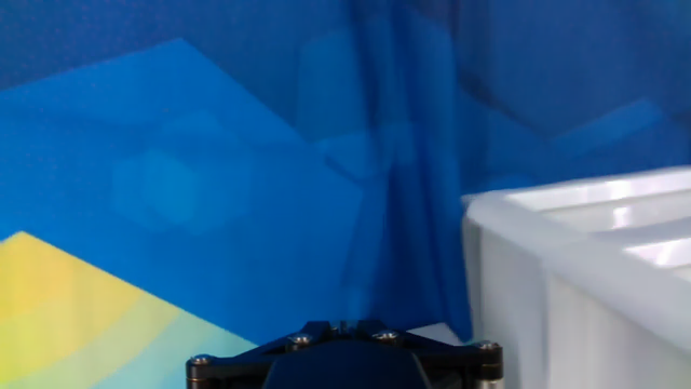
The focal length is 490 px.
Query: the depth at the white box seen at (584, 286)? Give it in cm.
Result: 20.0
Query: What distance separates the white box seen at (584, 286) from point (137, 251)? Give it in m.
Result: 0.226
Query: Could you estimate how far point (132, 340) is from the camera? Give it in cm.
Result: 28.4
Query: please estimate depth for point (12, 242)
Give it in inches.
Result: 10.2
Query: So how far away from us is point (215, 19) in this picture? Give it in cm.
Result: 25.1
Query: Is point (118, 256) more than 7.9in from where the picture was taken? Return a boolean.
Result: True
